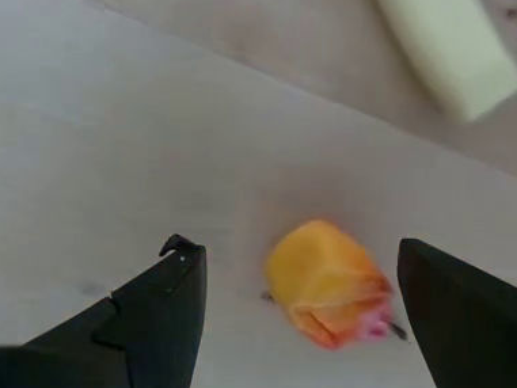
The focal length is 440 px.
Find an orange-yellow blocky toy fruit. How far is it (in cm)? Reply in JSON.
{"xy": [330, 288], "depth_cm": 9.9}
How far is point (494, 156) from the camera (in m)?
0.124
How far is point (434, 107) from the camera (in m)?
0.117
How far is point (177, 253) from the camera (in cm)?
9.7
